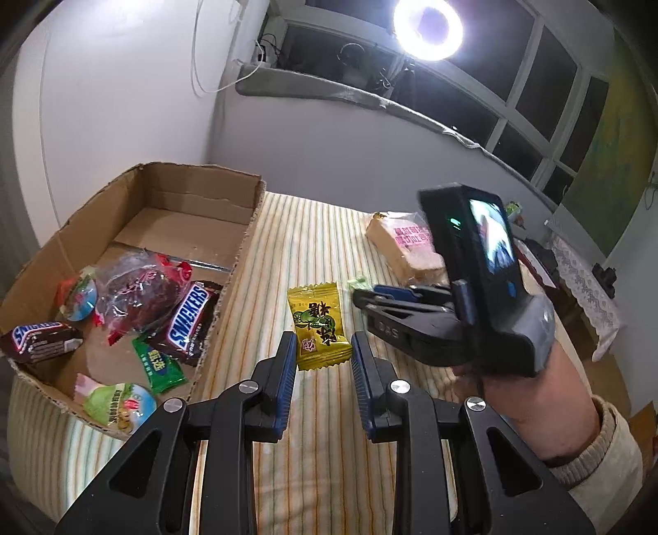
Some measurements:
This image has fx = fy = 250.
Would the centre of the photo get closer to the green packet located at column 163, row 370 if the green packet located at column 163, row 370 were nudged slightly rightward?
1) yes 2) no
1) yes
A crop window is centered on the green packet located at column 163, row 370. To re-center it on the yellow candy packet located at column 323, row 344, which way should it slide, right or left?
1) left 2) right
2) right
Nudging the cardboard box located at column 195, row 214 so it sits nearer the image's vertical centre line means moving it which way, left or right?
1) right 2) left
1) right
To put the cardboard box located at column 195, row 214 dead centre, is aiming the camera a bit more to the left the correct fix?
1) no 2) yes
2) yes
